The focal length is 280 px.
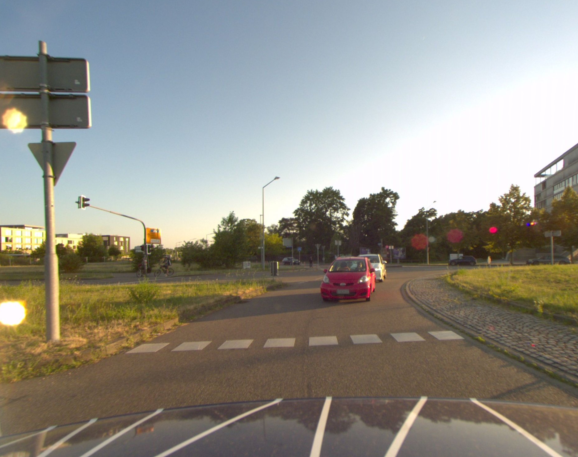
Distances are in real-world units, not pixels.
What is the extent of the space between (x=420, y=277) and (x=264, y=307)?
42.2 ft

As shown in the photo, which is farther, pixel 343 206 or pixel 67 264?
pixel 343 206

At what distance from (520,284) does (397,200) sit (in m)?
47.4

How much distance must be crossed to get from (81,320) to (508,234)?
52389 mm

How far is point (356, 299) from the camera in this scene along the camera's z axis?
327 inches

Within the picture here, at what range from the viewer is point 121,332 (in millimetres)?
6085

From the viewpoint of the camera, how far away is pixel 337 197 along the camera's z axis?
72.2 metres

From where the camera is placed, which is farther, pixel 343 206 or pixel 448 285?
pixel 343 206

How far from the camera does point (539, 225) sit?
38.0 metres

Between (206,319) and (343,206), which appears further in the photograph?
(343,206)

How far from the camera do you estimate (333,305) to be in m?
8.89

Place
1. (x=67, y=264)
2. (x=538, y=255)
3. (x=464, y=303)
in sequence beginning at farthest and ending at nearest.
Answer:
(x=538, y=255) > (x=67, y=264) > (x=464, y=303)

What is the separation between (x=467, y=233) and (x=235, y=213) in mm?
36576

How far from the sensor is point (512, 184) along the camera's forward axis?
43695 mm

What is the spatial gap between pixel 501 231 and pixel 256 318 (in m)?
48.9

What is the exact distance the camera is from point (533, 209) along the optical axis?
136ft

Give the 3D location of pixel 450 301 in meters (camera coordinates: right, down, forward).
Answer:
(5.15, 2.29, 8.13)

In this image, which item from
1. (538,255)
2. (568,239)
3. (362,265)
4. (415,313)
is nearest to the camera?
(415,313)

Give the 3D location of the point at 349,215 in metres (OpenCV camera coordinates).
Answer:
(17.40, -3.51, 77.88)

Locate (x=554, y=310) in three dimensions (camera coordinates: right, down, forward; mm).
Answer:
(5862, 1772, 5282)

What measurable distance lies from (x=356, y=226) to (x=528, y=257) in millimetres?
42103

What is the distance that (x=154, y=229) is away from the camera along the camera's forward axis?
2958cm

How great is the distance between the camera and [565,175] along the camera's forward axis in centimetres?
6782
